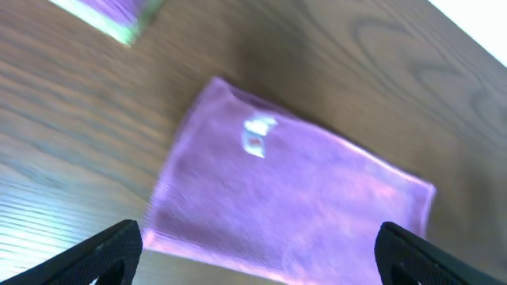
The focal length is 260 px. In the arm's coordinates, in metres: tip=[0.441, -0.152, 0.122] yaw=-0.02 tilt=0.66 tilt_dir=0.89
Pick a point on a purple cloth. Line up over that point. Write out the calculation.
Purple cloth: at (275, 217)
Going straight down, the gripper lands at: (188, 190)
Error right in the image ≈ 0.083 m
Error up in the image ≈ -0.030 m
Image right, in the arm's axes = (cos(yaw), sin(yaw)) = (cos(-0.02), sin(-0.02)) = (1.000, -0.020)
Image up, in the arm's axes = (-sin(yaw), cos(yaw)) = (0.020, 1.000)
Move = error right · image right + error up · image up = 0.083 · (1.000, -0.020) + (-0.030) · (0.020, 1.000) = (0.082, -0.032) m
New position = tip + move = (0.441, -0.152) + (0.082, -0.032) = (0.523, -0.184) m
Distance to move = √(0.082² + (-0.032)²) = 0.088 m
Already lined up (within 0.02 m)? 0.088 ≥ 0.02, so no
